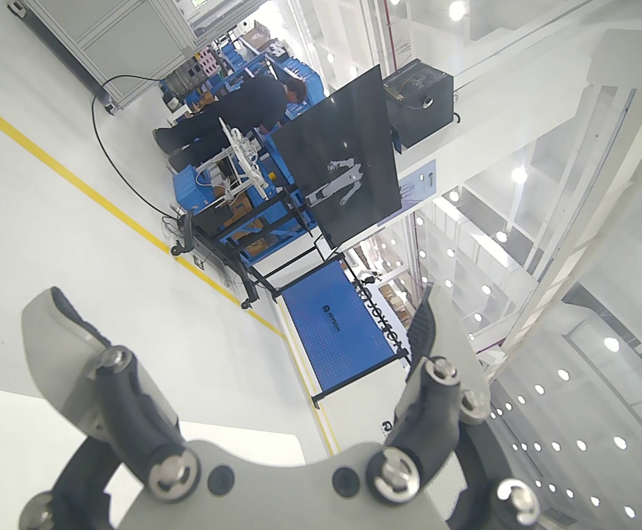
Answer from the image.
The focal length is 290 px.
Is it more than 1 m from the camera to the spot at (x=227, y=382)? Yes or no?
Yes

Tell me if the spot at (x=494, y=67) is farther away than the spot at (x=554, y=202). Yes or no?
No

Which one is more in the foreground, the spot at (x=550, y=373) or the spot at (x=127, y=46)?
The spot at (x=127, y=46)

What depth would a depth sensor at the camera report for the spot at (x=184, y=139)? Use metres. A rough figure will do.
~3.0 m

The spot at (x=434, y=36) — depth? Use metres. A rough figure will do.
~4.5 m

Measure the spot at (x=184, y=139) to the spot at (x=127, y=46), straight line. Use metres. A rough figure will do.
~1.0 m

